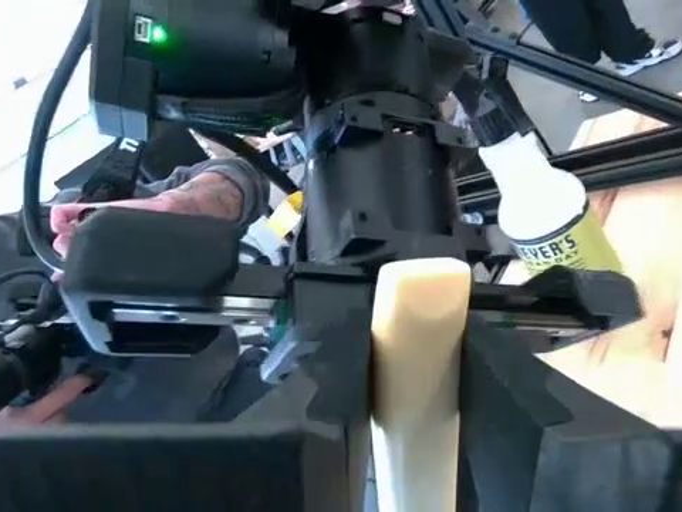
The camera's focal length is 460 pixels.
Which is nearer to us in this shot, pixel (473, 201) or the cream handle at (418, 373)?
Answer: The closer one is the cream handle at (418, 373).
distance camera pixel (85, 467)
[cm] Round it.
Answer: Approximately 4 cm.
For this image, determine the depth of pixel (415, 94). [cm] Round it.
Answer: Close to 17 cm.
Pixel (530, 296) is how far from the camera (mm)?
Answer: Looks like 155 mm.
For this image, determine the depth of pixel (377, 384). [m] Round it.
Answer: 0.09 m.
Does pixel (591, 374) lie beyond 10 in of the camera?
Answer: yep
